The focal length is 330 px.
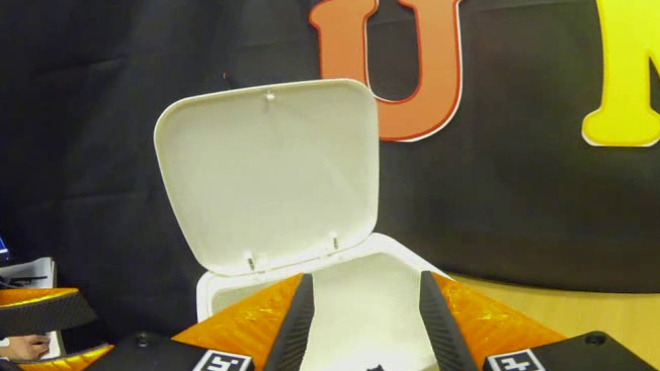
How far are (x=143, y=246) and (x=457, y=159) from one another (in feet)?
2.31

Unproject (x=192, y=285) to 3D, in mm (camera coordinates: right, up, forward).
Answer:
(-325, -277, 688)

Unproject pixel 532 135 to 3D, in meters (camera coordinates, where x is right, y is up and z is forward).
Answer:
(0.296, 0.073, 0.403)

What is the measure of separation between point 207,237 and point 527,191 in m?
0.45

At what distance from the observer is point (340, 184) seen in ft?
1.05

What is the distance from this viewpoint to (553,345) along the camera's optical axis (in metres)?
0.07

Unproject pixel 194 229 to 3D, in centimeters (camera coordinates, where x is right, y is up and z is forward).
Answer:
(-12.2, -4.9, 27.4)

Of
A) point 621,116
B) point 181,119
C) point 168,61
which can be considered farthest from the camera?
point 168,61

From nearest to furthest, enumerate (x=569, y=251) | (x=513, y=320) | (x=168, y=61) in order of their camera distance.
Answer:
(x=513, y=320) < (x=569, y=251) < (x=168, y=61)

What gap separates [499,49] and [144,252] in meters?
0.85

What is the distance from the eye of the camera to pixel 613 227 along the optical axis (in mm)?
353

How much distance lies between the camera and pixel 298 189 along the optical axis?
0.30 meters

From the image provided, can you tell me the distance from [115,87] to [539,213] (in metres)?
0.84

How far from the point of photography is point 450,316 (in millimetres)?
103

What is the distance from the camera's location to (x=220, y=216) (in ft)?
0.91

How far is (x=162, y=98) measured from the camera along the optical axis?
61.2 cm

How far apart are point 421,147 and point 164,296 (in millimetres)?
752

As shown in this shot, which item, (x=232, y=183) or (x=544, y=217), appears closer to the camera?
(x=232, y=183)

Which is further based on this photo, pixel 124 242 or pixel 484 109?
pixel 124 242

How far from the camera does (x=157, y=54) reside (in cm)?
59.7

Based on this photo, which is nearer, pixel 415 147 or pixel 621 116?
pixel 621 116

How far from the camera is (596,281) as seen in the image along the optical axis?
406 mm

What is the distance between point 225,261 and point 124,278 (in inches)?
27.05
